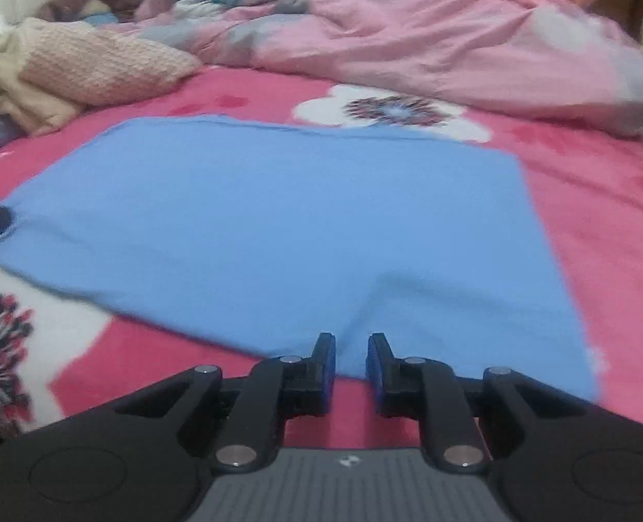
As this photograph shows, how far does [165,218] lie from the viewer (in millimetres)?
264

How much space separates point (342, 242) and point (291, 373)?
14.3 centimetres

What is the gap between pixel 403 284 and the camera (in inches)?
7.94

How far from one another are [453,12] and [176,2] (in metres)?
0.70

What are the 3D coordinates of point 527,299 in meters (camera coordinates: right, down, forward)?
(0.111, 0.021, 0.187)

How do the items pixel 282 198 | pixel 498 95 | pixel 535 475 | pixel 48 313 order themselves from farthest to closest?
pixel 498 95 → pixel 282 198 → pixel 48 313 → pixel 535 475

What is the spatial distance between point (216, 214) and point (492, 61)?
46.2 centimetres

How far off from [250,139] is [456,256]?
0.820 feet

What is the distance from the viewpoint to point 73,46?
0.46m

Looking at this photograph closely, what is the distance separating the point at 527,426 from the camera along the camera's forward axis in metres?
0.06

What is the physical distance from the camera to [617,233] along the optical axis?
0.25 m

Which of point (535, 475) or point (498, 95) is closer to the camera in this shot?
point (535, 475)

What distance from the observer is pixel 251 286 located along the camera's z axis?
0.21 m

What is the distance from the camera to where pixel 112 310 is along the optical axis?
197 mm

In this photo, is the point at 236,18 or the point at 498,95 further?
the point at 236,18

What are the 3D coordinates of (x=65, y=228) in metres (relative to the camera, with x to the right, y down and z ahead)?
(-0.204, -0.024, 0.257)

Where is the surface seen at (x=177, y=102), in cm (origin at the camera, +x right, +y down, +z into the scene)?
(-22.6, -24.2, 53.3)

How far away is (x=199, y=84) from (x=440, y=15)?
0.42 metres

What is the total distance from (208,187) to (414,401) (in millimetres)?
255

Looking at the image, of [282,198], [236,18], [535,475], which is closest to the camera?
[535,475]

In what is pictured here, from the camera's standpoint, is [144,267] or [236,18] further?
[236,18]

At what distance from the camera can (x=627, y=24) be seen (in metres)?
1.61

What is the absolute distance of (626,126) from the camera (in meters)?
0.43
